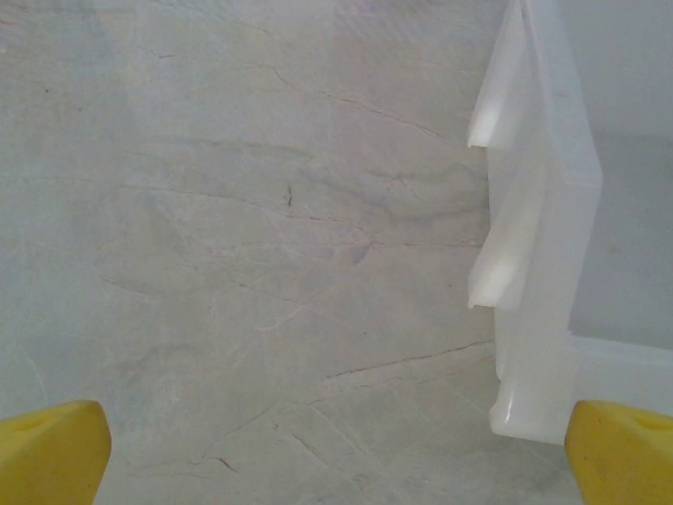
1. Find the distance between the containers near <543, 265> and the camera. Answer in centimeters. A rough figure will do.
10 centimeters
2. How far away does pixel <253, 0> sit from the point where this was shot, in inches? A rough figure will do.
12 inches
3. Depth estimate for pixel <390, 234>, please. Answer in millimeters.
189 millimeters
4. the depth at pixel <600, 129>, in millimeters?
232 millimeters
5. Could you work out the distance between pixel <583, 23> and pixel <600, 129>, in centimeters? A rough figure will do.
6 centimeters
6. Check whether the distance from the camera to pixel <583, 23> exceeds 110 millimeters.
Yes
